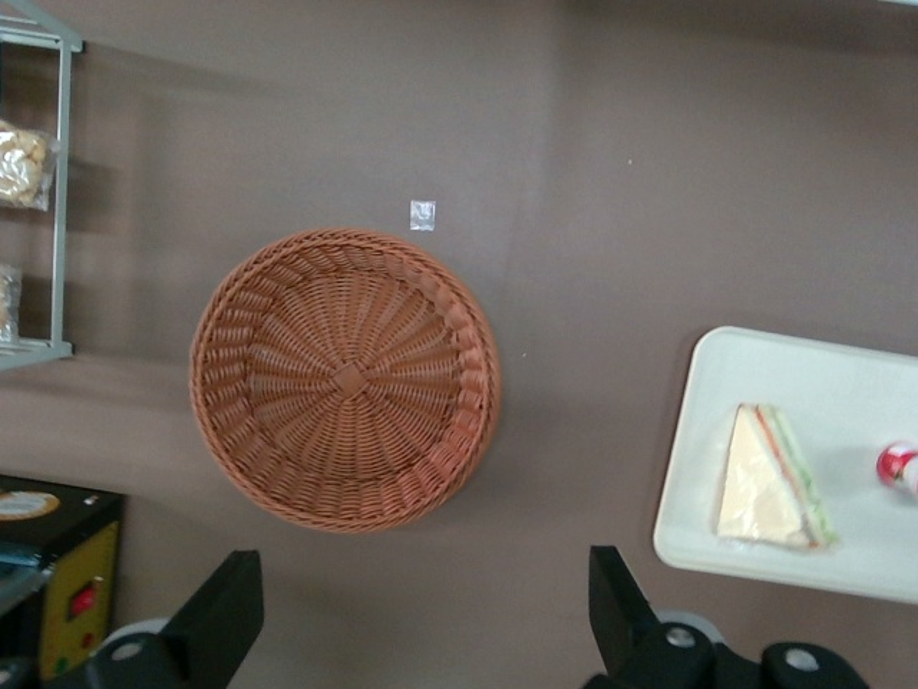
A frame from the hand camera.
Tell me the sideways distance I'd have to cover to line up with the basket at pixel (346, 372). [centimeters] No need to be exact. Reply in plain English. Measured sideways from the fingers, the position of the basket at pixel (346, 372) is 11 centimeters left.
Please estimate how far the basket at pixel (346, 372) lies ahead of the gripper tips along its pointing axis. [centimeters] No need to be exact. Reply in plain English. To be level with the basket at pixel (346, 372), the gripper must still advance 41 centimeters.
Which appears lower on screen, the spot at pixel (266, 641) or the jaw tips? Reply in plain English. The spot at pixel (266, 641) is lower in the shot.
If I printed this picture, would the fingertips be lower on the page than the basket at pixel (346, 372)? Yes.
